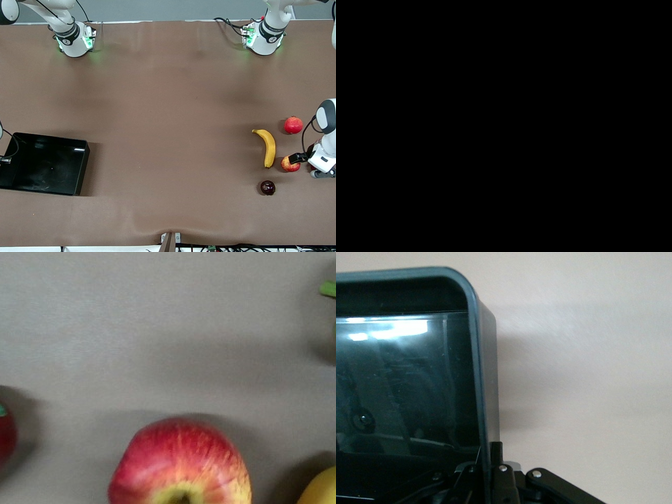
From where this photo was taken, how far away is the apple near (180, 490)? ~0.188 m
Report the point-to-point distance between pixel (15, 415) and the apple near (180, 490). ~0.124 m
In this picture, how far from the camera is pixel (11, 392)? ~0.251 m
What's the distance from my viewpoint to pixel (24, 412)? ~0.252 m
